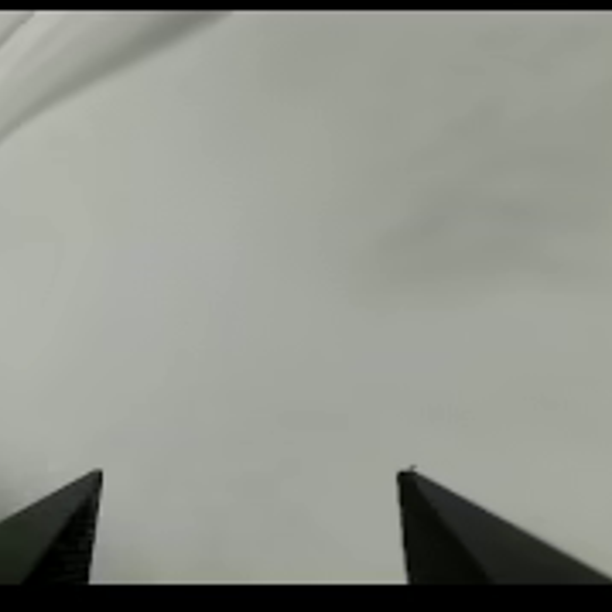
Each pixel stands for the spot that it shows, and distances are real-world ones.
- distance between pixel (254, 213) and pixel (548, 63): 130 mm
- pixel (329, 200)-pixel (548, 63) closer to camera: pixel (548, 63)
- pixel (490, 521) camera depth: 163 mm
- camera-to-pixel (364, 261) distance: 294 mm
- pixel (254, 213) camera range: 325 mm
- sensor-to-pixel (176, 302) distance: 370 mm
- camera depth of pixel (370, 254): 291 mm
